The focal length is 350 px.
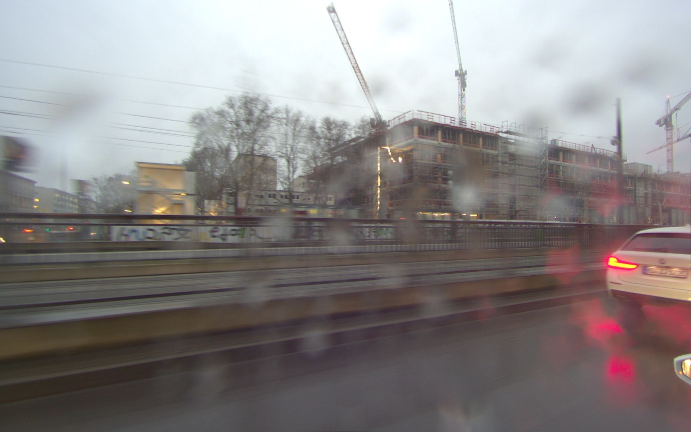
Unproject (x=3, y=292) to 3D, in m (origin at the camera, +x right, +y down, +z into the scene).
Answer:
(-7.30, 1.49, 7.50)

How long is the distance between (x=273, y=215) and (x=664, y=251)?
67720 millimetres

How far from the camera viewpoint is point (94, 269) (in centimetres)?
830

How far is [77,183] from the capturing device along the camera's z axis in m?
19.5

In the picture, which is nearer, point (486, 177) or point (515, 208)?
point (486, 177)

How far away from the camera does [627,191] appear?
16.7 feet

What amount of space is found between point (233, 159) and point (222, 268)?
4906cm

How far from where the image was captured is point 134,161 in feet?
125

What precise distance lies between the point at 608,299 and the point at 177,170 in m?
45.0

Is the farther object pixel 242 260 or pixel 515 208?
pixel 515 208

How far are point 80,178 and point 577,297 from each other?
23.3 m

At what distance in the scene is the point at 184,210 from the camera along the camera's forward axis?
42.8m

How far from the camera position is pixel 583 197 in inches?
841

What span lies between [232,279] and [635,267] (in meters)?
8.79

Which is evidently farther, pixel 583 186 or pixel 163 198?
pixel 163 198

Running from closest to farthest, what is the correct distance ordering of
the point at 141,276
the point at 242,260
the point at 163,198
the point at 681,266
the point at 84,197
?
the point at 681,266, the point at 141,276, the point at 242,260, the point at 84,197, the point at 163,198

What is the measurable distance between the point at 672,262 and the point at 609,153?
2335 centimetres

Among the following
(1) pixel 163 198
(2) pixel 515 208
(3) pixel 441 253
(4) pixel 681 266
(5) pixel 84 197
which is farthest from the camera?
(2) pixel 515 208

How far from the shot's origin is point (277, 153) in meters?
52.0

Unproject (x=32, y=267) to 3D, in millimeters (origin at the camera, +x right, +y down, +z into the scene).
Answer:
(-6915, 1028, 7771)

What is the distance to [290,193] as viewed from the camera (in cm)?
6300

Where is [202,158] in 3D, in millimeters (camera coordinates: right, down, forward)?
(-22560, -8974, 54850)

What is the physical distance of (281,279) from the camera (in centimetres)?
1046
